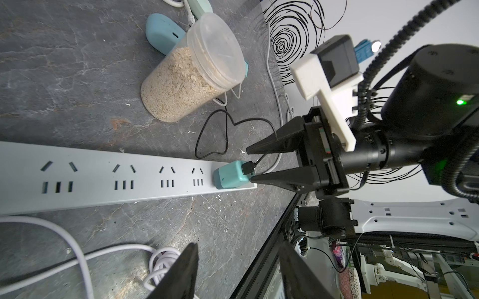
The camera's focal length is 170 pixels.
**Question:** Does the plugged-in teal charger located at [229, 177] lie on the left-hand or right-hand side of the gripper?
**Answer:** left

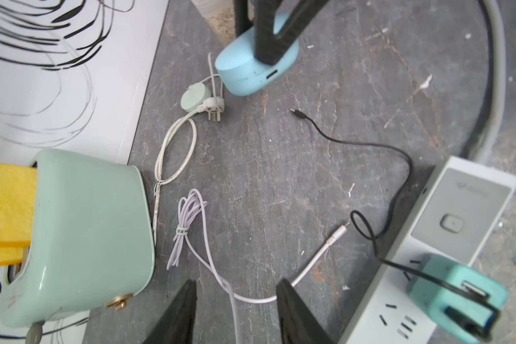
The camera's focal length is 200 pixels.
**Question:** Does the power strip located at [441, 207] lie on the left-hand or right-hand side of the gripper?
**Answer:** right

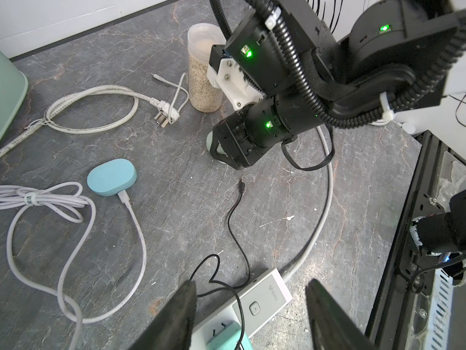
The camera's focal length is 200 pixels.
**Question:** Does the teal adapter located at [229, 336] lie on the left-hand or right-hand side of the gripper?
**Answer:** left

